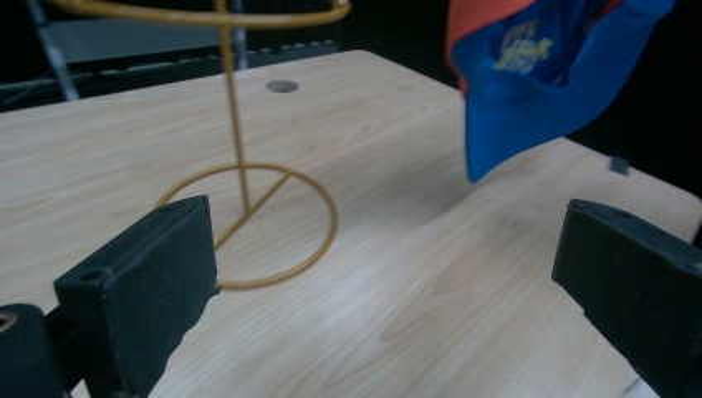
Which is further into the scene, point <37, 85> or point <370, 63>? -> That would be point <37, 85>.
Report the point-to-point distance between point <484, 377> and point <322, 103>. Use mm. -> It's about 402 millimeters.
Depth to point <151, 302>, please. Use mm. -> The depth is 65 millimeters.
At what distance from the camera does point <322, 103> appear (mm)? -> Estimated at 515 millimeters.
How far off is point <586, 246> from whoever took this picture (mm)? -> Approximately 82 millimeters.
